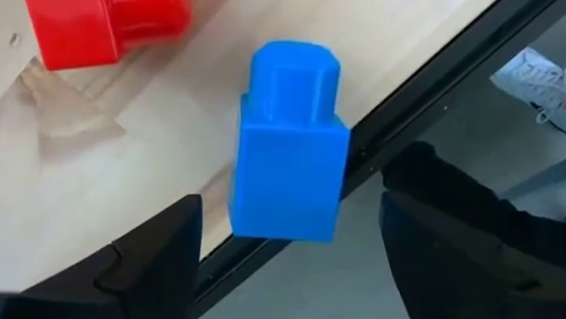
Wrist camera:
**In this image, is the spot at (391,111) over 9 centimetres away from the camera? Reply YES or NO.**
YES

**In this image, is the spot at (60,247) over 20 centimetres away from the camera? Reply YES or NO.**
NO

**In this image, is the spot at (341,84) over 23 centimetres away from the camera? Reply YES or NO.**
NO

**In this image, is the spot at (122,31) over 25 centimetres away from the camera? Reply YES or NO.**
NO

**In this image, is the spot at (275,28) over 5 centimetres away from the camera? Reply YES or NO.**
YES

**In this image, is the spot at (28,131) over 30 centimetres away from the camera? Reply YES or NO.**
NO

